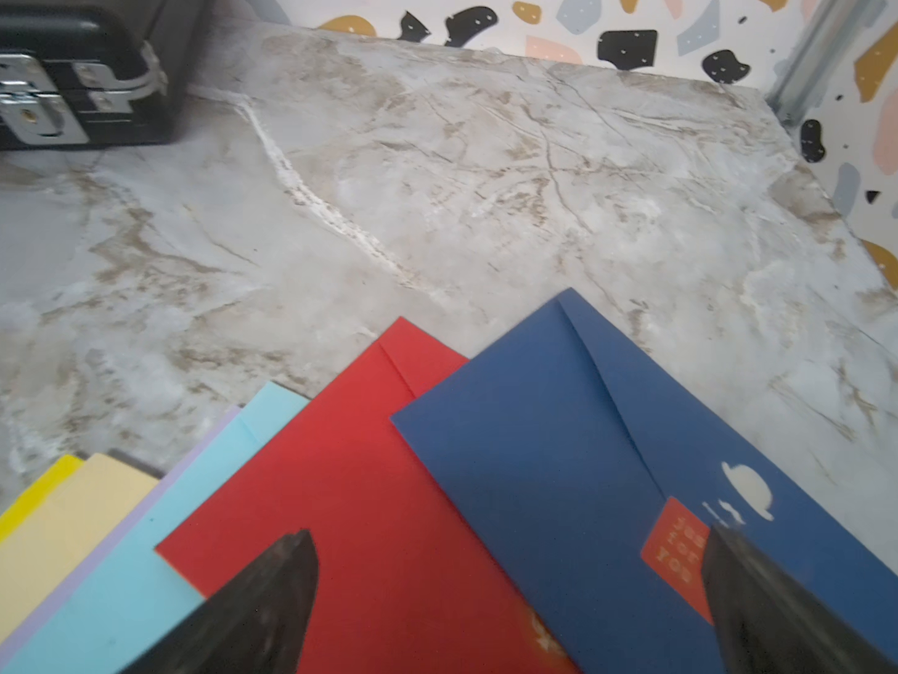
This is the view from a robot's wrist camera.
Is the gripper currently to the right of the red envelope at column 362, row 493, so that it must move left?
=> yes
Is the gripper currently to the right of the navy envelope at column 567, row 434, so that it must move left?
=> no
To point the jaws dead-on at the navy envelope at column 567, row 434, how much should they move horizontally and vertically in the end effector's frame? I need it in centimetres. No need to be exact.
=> right by 2 centimetres, down by 3 centimetres
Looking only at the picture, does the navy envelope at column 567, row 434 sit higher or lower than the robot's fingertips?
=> higher
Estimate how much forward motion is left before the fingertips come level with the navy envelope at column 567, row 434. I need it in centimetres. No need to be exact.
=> about 7 centimetres
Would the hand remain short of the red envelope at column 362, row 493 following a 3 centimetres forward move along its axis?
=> yes
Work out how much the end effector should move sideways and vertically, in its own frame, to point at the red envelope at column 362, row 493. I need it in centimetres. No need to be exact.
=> left by 5 centimetres, down by 3 centimetres
